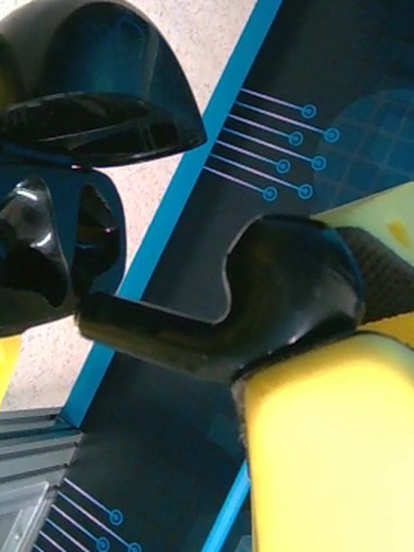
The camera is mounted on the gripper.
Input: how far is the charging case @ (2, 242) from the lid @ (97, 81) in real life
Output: About 0.023 m.
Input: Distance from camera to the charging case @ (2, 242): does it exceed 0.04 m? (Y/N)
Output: Y.
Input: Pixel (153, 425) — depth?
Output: About 0.722 m.
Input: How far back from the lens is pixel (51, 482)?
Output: About 0.734 m.
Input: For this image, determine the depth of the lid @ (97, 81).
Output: About 0.057 m.
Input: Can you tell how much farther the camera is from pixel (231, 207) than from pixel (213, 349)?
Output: About 0.667 m.
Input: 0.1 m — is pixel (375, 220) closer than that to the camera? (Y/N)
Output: Y.
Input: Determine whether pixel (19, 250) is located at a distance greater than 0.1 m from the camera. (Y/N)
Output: N.
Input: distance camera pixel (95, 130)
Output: About 0.074 m.
